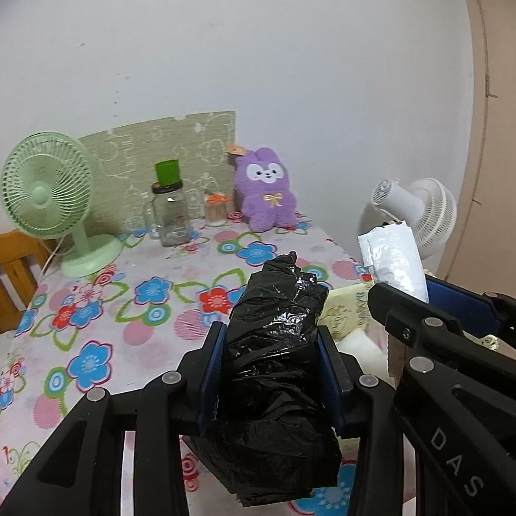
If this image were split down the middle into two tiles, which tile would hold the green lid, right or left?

left

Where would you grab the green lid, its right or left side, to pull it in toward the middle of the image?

right

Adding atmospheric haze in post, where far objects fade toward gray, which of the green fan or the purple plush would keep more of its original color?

the green fan

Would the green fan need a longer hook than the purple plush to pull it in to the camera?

no

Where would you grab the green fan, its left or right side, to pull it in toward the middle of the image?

right

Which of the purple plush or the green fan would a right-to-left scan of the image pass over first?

the purple plush

